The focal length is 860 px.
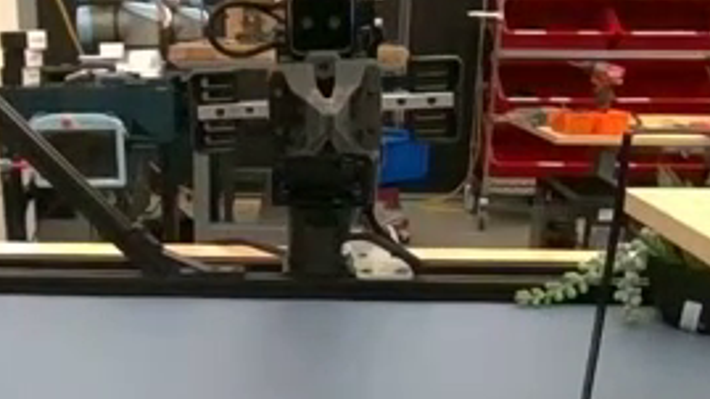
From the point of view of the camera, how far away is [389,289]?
75.9cm

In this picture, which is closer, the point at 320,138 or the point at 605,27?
the point at 320,138

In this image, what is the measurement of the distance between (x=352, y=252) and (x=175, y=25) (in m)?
2.36

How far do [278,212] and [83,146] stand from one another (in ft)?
6.33

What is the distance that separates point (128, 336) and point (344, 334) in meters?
0.17

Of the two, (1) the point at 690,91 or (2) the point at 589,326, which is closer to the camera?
(2) the point at 589,326

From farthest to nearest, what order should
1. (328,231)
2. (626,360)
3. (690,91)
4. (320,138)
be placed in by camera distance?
(690,91) → (328,231) → (626,360) → (320,138)

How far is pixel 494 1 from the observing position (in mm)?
4425

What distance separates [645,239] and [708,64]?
3893 millimetres

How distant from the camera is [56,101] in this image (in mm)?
2730

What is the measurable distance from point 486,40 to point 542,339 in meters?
3.89

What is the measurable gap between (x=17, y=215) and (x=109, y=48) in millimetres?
647

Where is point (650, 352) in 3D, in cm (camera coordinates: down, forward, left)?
(11.6, 66.1, -21.7)

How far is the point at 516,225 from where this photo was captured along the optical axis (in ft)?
14.46

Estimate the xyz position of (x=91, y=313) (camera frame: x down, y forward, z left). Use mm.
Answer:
(95, 693, 223)

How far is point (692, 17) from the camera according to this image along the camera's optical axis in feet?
14.53

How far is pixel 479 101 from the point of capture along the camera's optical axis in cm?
447.2

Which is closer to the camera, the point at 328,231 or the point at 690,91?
the point at 328,231

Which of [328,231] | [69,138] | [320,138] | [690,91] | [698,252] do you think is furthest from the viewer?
[690,91]

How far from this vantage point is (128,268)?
774mm

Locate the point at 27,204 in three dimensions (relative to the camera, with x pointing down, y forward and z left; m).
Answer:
(0.014, 2.814, 1.119)

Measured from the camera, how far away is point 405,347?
2.131 feet

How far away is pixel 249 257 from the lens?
0.82m
